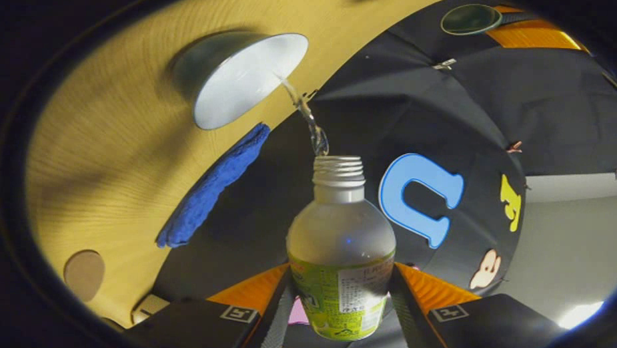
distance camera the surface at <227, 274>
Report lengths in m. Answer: 0.45 m
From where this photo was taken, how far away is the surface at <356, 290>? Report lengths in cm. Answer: 9 cm
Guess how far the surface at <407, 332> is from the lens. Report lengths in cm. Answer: 7 cm
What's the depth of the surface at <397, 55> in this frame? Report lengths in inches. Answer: 19 in
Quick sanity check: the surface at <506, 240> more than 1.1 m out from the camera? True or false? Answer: false
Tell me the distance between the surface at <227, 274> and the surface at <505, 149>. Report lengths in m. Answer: 0.94 m
